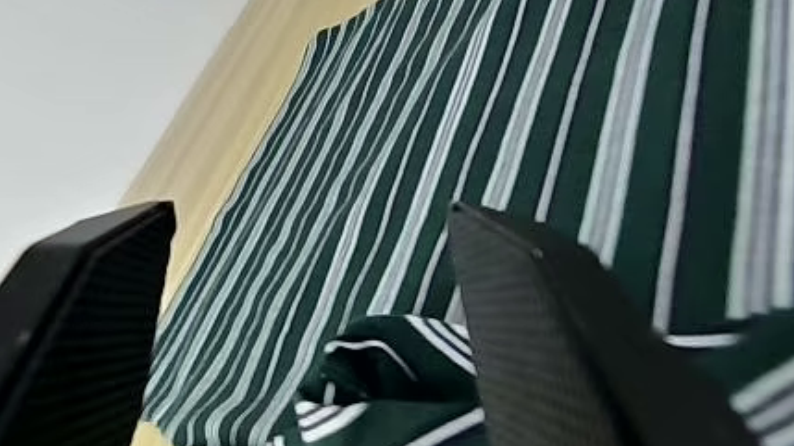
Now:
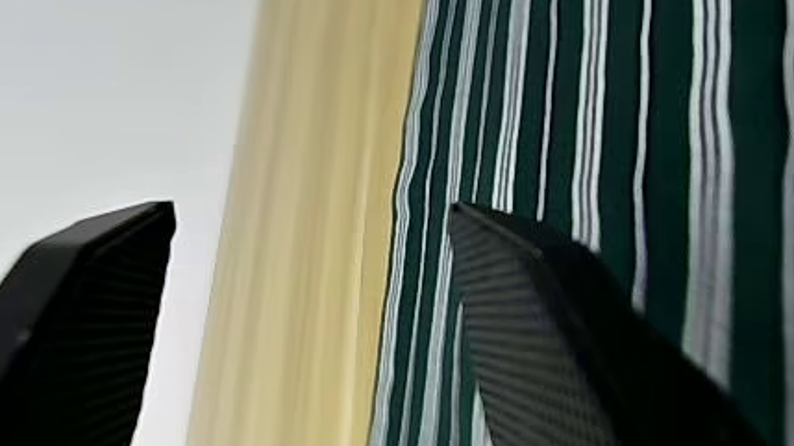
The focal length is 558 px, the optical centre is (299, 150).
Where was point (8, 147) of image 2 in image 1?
out of view
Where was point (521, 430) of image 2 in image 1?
on the gripper
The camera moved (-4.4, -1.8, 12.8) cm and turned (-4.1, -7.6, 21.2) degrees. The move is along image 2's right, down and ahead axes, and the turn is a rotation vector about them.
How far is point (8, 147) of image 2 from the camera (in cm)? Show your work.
In image 1: out of view, so can't triangulate
Depth by eye ≈ 58.4 cm
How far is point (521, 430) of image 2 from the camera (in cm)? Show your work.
In image 1: it moves with the camera, so can't triangulate
Depth by eye ≈ 7.2 cm
